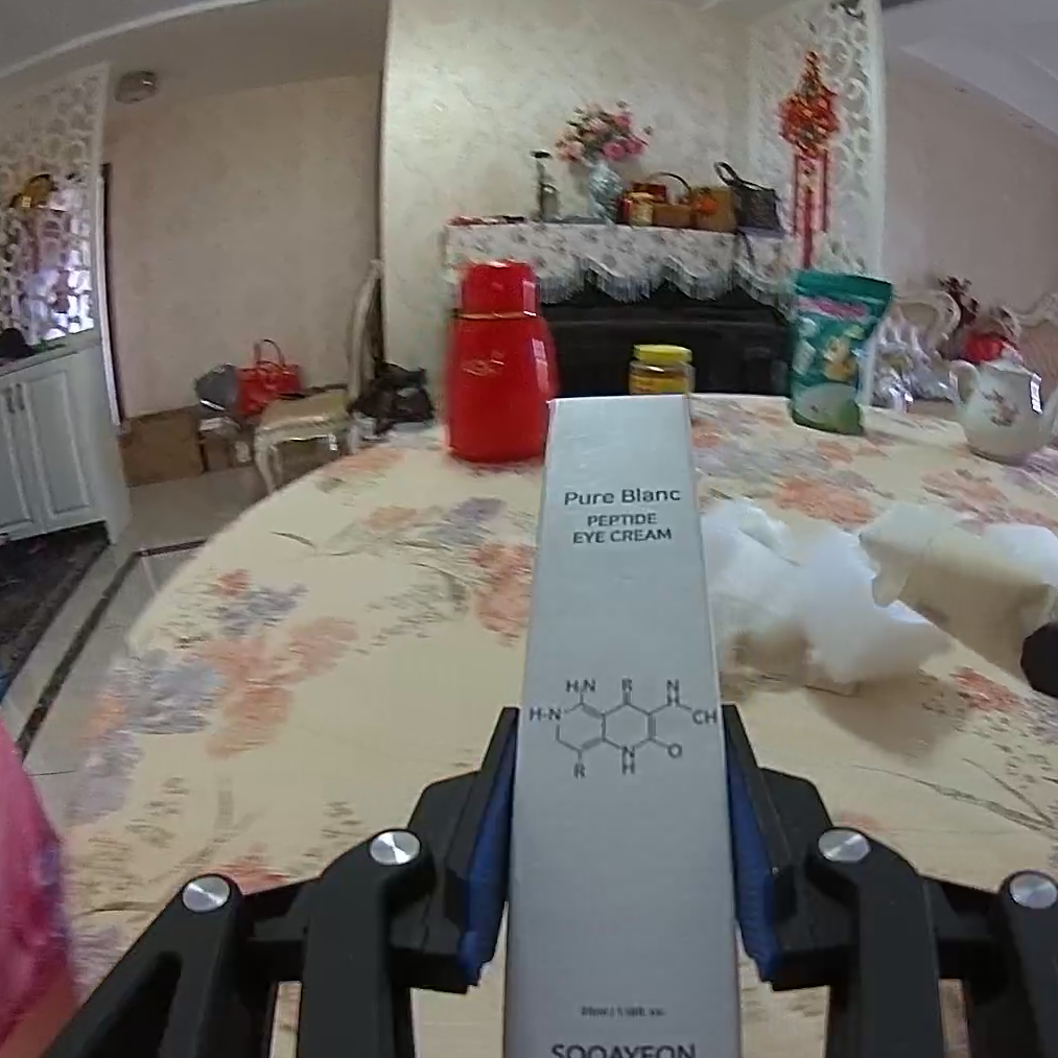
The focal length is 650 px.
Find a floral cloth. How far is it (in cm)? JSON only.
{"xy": [336, 657], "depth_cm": 36.7}
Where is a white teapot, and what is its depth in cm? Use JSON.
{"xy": [1003, 417], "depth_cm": 80.0}
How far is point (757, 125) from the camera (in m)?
2.60
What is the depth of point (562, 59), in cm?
225.3
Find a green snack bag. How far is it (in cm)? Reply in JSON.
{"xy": [835, 308], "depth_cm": 87.5}
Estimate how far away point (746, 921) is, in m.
0.08
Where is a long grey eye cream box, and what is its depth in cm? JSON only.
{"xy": [620, 1039], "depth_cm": 7.3}
